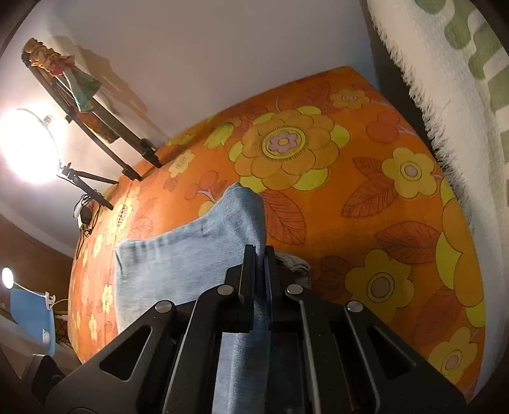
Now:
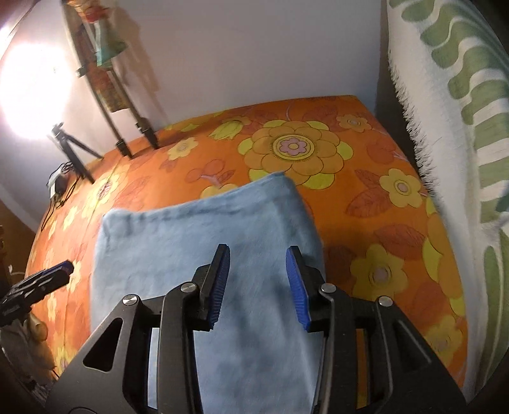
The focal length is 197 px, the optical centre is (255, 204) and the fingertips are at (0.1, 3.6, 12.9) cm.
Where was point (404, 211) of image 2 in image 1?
[413, 203]
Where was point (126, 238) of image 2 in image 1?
[134, 265]
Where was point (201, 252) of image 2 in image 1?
[185, 274]
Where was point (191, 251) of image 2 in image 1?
[178, 274]
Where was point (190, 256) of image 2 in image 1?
[177, 279]
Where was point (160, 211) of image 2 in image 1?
[155, 239]
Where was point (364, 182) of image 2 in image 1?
[363, 172]
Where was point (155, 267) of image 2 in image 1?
[156, 290]
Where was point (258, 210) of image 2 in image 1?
[222, 231]
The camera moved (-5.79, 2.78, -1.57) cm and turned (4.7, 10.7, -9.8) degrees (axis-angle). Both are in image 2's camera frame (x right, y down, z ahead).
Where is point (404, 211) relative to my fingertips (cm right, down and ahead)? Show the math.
In image 1: (413, 203)
Lens distortion: too large to triangulate
Depth by eye ≈ 19.1 cm
Right of the camera ≈ 18.3 cm
Down from the camera ≈ 0.8 cm
Offset = (right, down, depth) − fingertips = (18.3, 0.8, 19.1) − (0.1, 3.6, 12.9) = (18.2, -2.8, 6.2) cm
Between the fingers? no
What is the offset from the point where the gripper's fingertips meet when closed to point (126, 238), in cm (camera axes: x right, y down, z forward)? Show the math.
In image 1: (134, 265)
Lens distortion: too large to triangulate
Depth by eye ≈ 19.2 cm
Right of the camera ≈ -15.0 cm
Down from the camera ≈ 3.9 cm
Offset = (right, down, depth) − fingertips = (-15.0, 3.9, 19.2) − (0.1, 3.6, 12.9) = (-15.1, 0.3, 6.3) cm
Between the fingers? no
